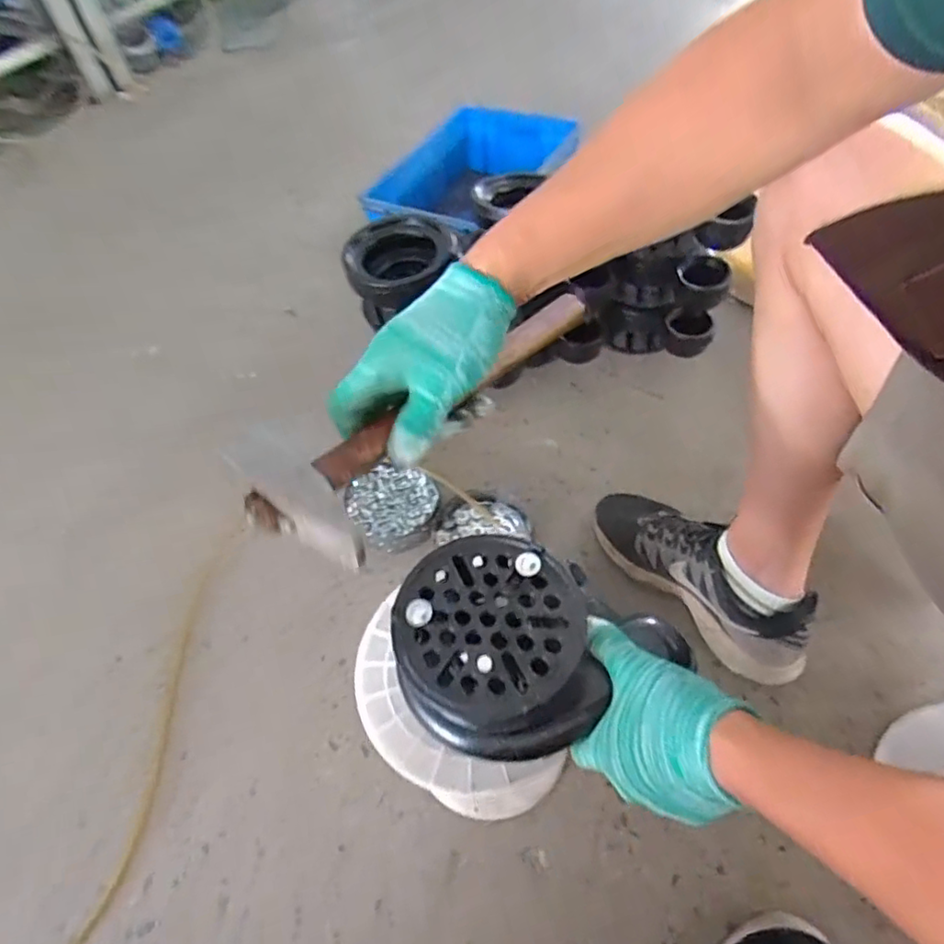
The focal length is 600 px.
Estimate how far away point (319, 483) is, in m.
0.429
